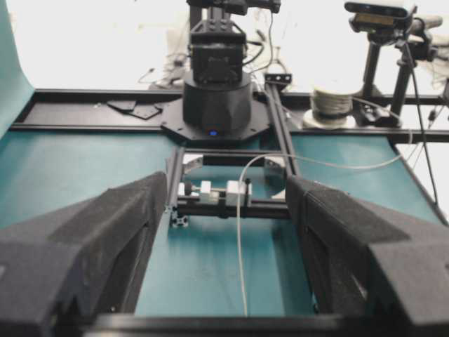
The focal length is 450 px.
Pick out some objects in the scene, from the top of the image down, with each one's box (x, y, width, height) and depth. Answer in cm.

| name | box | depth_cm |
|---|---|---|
| black metal bracket | [264, 73, 29, 18] | 94.5 |
| white cable spool | [302, 81, 56, 49] | 82.2 |

